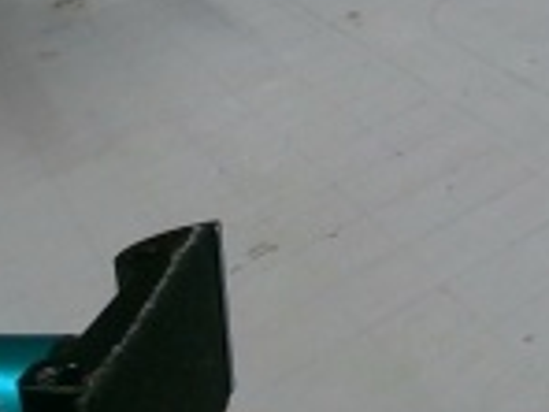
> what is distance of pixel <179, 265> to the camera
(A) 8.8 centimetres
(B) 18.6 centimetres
A
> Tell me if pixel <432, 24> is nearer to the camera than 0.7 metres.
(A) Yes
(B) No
A
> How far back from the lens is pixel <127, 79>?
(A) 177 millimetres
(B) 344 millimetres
B
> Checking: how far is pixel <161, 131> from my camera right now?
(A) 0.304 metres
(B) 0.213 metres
A
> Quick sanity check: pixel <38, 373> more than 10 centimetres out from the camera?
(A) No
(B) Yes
A
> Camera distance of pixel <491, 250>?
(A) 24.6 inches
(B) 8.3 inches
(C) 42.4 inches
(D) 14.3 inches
B
